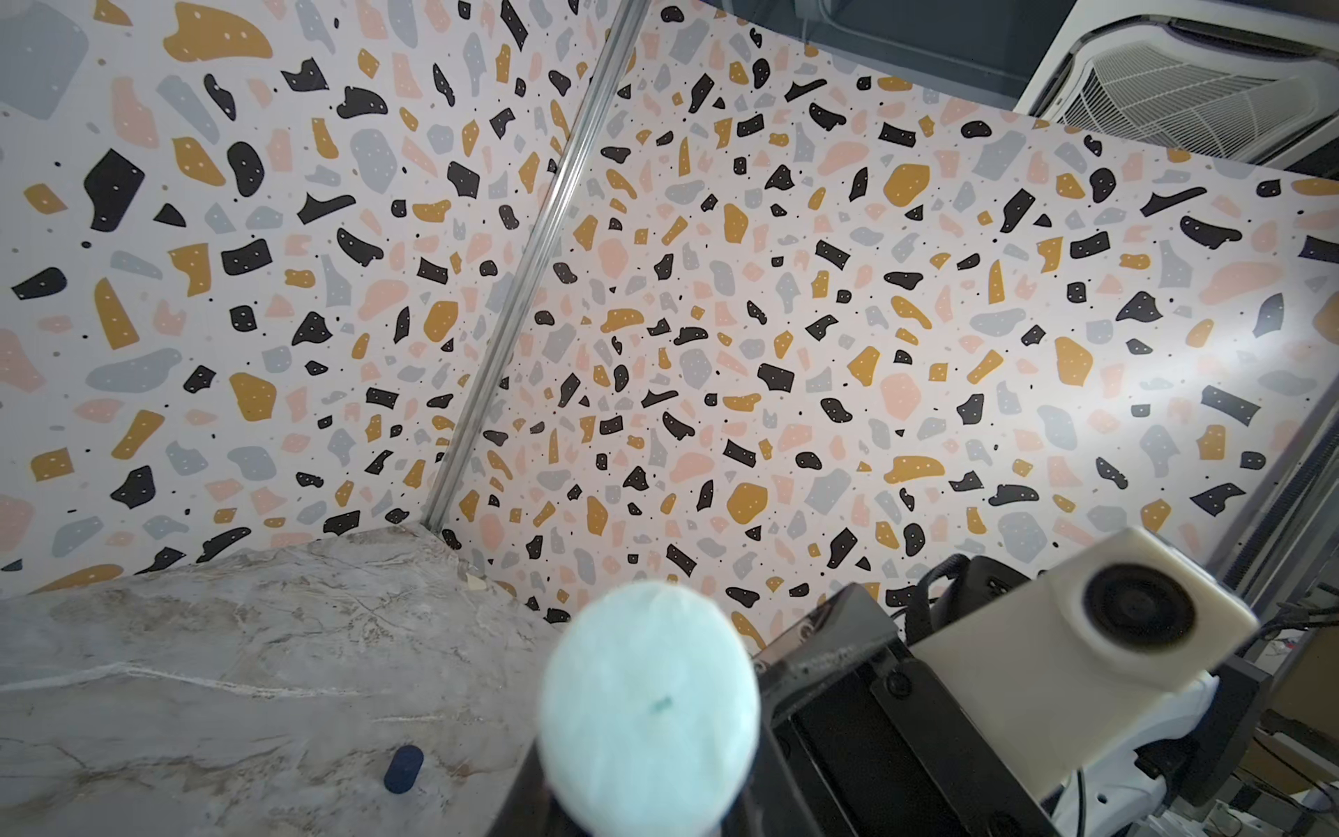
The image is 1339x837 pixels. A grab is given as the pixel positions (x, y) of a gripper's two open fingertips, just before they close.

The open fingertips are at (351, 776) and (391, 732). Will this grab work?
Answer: No

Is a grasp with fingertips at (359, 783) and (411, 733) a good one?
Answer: No

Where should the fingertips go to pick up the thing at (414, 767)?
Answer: [[375, 768], [429, 782]]

